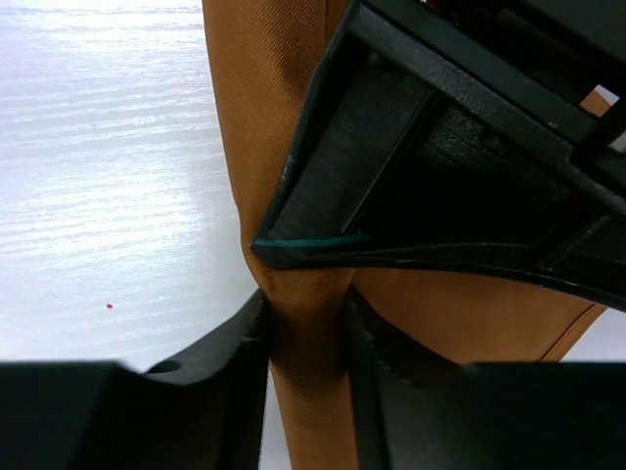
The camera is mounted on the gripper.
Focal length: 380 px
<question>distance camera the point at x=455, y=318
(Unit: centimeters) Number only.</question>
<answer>17.2</answer>
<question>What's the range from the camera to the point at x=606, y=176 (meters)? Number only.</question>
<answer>0.060</answer>
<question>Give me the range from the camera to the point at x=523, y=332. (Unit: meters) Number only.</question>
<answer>0.179</answer>
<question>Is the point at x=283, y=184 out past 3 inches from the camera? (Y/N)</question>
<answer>Y</answer>
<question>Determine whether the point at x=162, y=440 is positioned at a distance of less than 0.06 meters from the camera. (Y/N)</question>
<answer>Y</answer>
